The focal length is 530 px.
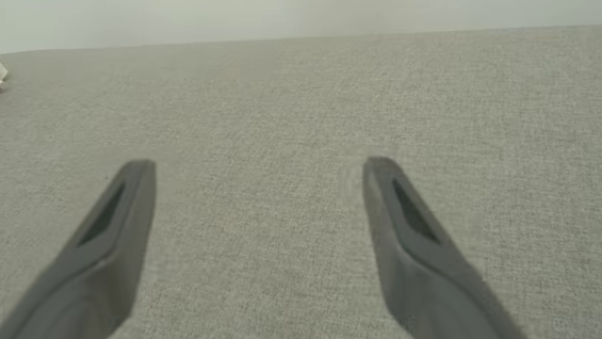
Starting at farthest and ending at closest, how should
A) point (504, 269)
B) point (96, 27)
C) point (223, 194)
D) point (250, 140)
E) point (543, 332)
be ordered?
point (96, 27) → point (250, 140) → point (223, 194) → point (504, 269) → point (543, 332)

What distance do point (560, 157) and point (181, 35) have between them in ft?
1.642

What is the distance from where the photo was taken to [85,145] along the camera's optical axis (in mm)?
304

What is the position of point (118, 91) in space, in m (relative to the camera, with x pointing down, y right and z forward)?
(-0.056, -0.131, 0.365)

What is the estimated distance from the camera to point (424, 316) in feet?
0.263

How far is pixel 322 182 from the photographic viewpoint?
0.783ft

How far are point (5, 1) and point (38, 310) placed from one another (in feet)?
2.481

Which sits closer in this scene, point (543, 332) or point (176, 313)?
point (543, 332)

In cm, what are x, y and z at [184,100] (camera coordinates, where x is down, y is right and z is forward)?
(-4.5, -7.5, 33.2)

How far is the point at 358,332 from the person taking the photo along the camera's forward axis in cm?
17.6

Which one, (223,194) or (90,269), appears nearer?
(90,269)

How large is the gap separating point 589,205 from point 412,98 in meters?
0.111

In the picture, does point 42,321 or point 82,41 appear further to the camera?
point 82,41

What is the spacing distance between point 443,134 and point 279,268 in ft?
0.348

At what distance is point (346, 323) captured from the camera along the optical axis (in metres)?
0.179

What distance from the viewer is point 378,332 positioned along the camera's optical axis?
0.175 m

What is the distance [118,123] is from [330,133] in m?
0.141

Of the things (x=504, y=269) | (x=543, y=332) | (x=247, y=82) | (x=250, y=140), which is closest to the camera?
(x=543, y=332)

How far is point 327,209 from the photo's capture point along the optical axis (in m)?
0.223

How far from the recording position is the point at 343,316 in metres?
0.182

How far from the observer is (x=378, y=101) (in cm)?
28.7

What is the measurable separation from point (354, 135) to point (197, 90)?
0.130m

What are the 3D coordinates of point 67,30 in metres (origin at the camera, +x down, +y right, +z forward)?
(-0.187, -0.313, 0.677)
